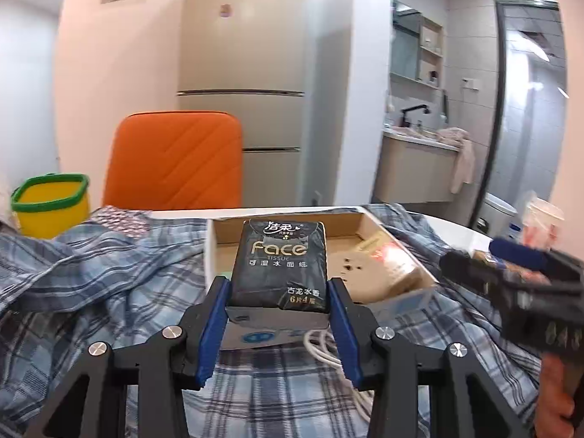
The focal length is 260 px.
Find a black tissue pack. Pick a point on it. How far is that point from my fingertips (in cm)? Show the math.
Where the fingertips would meet: pixel (274, 283), depth ≈ 13.1 cm
Black tissue pack: pixel (279, 276), depth ≈ 11.7 cm
Ahead = object depth − fingertip depth = 11.7 − 13.1 = -1.4 cm
Right of the fingertips ≈ 0.2 cm
Down from the fingertips ≈ -0.7 cm
Total distance = √(ahead² + right² + down²) = √((-1.4)² + 0.2² + (-0.7)²) = 1.6 cm
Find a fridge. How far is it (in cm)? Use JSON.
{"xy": [245, 4], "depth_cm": 77.9}
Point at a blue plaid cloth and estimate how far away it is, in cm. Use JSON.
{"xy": [95, 268], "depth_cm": 23.0}
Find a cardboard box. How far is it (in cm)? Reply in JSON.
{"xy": [345, 228], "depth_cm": 40.3}
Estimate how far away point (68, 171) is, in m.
1.29
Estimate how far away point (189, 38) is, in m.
0.80
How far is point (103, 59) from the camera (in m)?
1.07
